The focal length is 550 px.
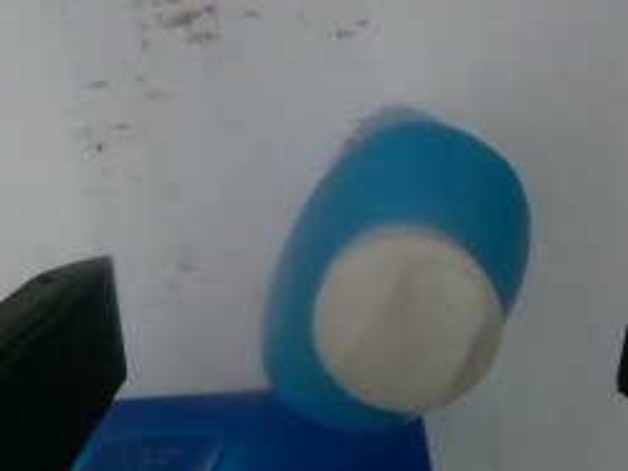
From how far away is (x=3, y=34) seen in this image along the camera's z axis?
0.822ft

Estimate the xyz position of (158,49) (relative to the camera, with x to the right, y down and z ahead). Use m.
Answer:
(-0.070, -0.084, 0.249)

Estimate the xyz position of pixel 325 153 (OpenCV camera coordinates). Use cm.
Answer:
(0.5, -3.8, 25.5)

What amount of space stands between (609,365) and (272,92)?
21.2 centimetres

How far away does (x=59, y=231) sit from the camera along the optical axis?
0.879 feet

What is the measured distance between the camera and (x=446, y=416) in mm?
280

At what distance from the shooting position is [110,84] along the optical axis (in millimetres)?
253

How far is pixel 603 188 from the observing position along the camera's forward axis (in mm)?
254

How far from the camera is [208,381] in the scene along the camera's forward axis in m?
0.28

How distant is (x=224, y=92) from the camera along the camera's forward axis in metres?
0.25

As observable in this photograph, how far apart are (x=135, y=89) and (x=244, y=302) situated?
4.42 inches

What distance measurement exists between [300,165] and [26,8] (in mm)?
142

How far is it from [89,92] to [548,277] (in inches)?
9.15

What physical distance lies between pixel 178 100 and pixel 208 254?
7.4 centimetres

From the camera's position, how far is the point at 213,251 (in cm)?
26.7

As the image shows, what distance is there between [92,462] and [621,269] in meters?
0.26

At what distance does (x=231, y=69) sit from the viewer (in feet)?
0.82

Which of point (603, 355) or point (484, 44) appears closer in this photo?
point (484, 44)

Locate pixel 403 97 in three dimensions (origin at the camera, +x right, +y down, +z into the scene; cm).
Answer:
(4.0, -6.2, 24.9)
